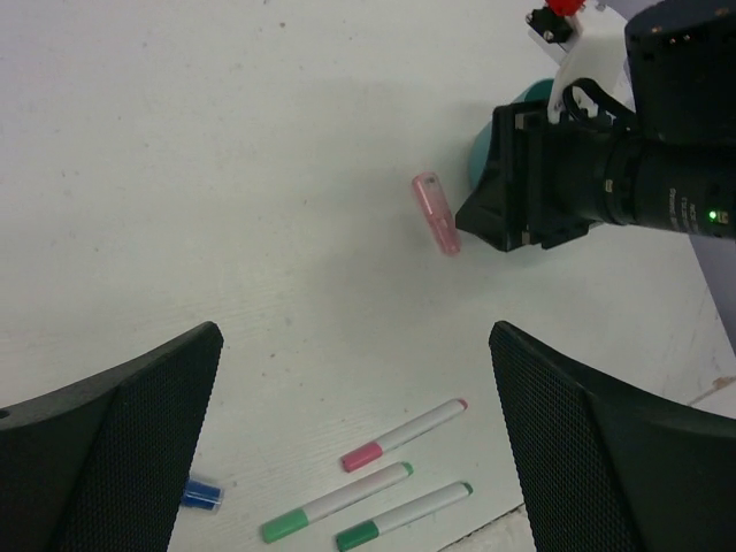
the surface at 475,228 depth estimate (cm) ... 37
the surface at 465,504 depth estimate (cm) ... 38
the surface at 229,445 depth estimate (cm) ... 31
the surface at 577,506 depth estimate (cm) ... 9
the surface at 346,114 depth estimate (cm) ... 43
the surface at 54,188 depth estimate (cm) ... 31
